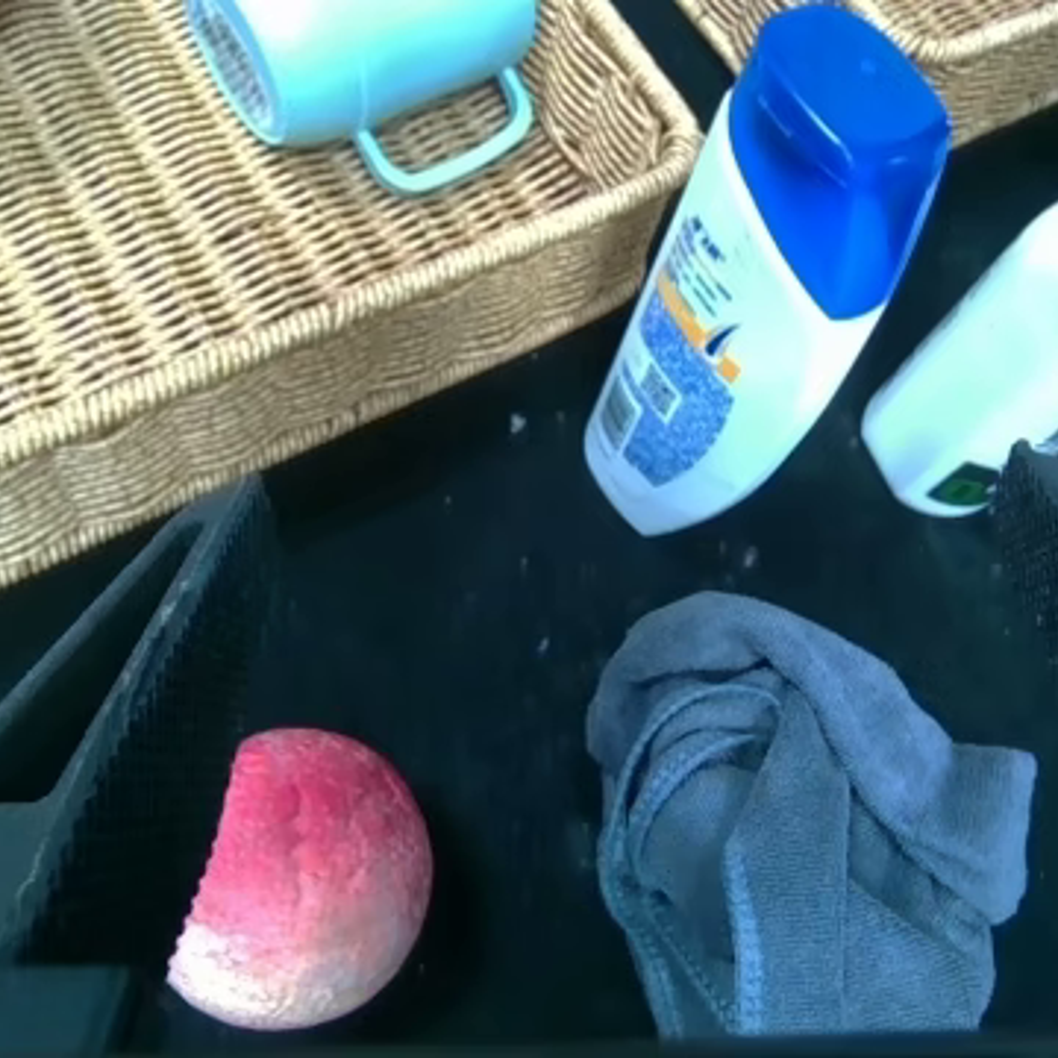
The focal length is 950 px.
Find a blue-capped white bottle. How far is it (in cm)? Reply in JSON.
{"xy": [806, 195], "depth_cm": 18.8}
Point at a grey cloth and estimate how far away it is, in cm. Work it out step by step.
Pixel: (815, 833)
Edges: (605, 817), (1028, 808)
Size in the image = sqrt((1028 - 605)**2 + (817 - 808)**2) = 423 px
Real size ~ 10.8 cm
Distance from the camera = focal length * real size / size in the image = 950 * 10.8 / 423 = 24.3 cm
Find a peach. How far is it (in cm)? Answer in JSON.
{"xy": [298, 938], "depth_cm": 19.6}
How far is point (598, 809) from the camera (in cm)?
27.9
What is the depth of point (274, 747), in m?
0.214
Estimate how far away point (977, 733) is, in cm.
31.1
